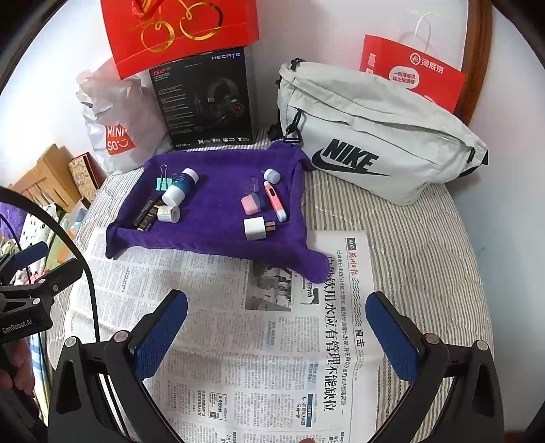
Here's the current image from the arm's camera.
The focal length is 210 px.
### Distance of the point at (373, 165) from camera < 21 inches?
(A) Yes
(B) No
A

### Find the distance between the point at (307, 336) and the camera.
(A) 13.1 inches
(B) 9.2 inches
B

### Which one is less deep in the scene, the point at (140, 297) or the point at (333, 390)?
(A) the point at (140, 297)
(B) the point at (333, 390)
B

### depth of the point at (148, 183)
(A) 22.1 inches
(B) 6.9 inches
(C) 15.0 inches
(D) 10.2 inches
C

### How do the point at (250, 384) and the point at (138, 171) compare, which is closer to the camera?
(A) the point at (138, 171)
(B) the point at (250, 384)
B

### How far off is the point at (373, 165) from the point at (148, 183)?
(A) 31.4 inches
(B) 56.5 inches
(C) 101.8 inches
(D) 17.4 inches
D

